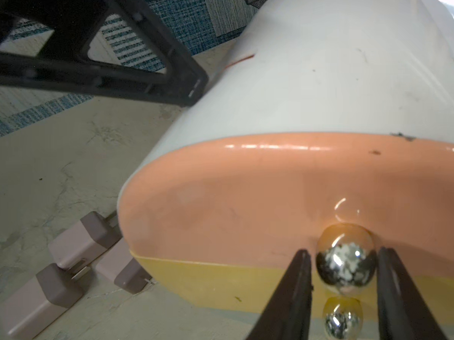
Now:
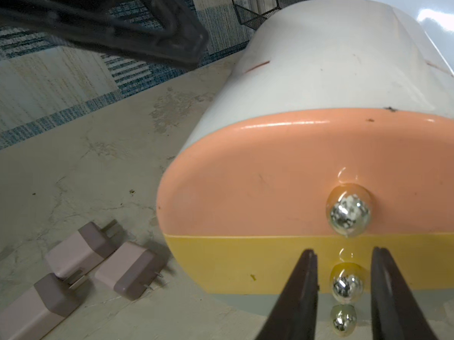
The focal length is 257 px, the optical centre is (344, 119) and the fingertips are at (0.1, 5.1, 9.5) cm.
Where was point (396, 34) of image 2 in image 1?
[418, 24]
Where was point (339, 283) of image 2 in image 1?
[332, 320]
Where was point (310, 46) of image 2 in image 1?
[305, 39]
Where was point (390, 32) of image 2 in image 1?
[410, 20]
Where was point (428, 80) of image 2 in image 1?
out of view
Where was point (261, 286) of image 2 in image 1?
[246, 306]
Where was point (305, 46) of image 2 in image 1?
[299, 40]
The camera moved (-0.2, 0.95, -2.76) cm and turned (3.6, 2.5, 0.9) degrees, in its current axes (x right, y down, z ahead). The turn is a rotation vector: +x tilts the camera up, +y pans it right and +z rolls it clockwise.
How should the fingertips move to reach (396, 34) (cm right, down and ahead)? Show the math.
Match in image 1: (418, 24)
Lens distortion: small
Without the rotation = (418, 24) rotated by (-3.6, -2.5, -0.9) degrees = (403, 42)
Parallax in y = 42 − 34 = 8 px, too small to triangulate
Depth ≈ 19.1 cm
Right of the camera ≈ 3.8 cm
Down from the camera ≈ -5.9 cm
From the fingertips = (right, down, depth) − fingertips = (3.8, -5.9, 19.1) − (0.1, 5.1, 9.5) = (3.7, -11.0, 9.6) cm
If I closed now, would that point be between the fingertips? no
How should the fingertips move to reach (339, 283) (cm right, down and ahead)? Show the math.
Match in image 1: (332, 320)
Lens distortion: small
Without the rotation = (332, 320) rotated by (-3.6, -2.5, -0.9) degrees = (323, 348)
Parallax in y = 348 − 283 = 65 px
Pixels from centre = 348 − 119 = 229 px
Depth = (focal length × move down − pixels from centre × move ahead) ÷ parallax = (257 × 0.95 − 229 × (-2.76)) ÷ 65 = (244.15 − (-632.04)) ÷ 65 = 876.19 ÷ 65 = 13.5 cm
Right of the camera ≈ -0.3 cm
Down from the camera ≈ 8.1 cm
From the fingertips = (right, down, depth) − fingertips = (-0.3, 8.1, 13.5) − (0.1, 5.1, 9.5) = (-0.4, 3.0, 4.0) cm
If I closed now, would that point be between the fingertips? no
